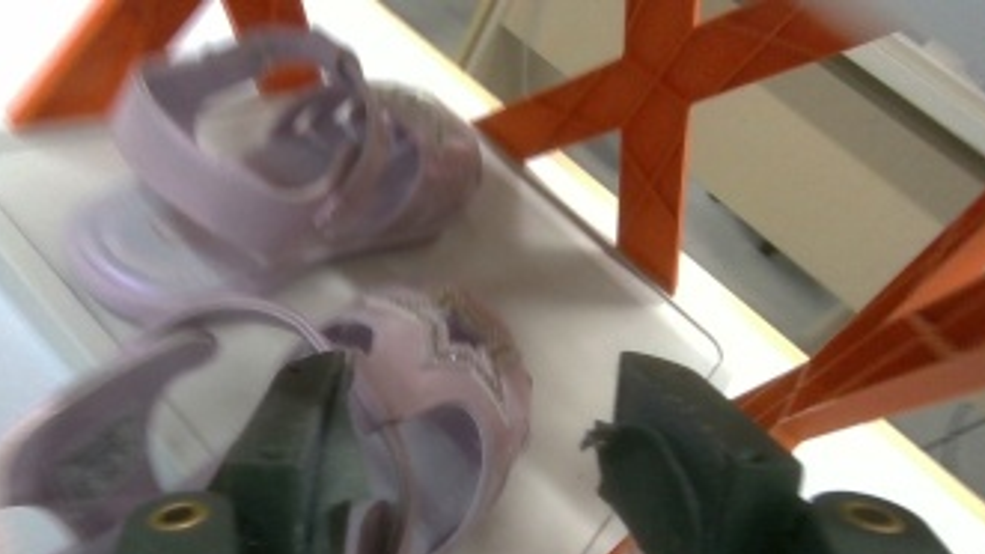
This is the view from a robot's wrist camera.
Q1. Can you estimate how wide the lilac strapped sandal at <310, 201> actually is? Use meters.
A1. 0.07m

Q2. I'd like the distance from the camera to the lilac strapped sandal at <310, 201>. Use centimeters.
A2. 18cm

